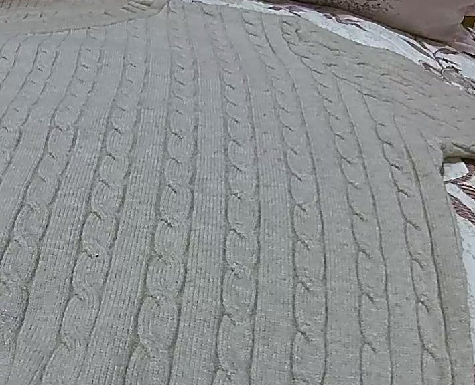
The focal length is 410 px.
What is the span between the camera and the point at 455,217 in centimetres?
18.9

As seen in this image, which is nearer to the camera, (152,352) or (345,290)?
(152,352)

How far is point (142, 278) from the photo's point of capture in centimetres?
13.4

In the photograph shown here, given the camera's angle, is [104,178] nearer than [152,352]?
No

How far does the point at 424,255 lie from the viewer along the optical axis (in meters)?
0.17

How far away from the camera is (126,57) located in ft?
0.80

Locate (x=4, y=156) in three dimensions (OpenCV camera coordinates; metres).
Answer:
(-0.102, -0.020, 0.164)

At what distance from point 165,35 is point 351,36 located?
6.49 inches

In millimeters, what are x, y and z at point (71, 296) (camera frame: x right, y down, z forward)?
(-54, 33, 123)

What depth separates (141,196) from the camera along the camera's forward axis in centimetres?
16.0

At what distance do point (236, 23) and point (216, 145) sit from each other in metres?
0.16

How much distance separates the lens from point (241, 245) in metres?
0.15

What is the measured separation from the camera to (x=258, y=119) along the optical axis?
0.703 feet

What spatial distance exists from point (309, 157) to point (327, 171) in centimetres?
1.2

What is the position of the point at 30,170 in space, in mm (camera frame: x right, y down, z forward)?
(-86, -13, 160)

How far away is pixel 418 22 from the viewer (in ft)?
1.29

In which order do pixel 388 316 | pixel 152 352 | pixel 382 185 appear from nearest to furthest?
pixel 152 352, pixel 388 316, pixel 382 185

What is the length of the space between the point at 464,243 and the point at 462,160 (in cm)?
8.2

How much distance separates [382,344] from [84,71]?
0.684ft

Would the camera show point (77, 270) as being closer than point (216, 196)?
Yes

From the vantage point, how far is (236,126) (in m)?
0.21

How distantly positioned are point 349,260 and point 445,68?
287 mm

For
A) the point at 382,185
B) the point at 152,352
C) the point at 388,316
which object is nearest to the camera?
the point at 152,352
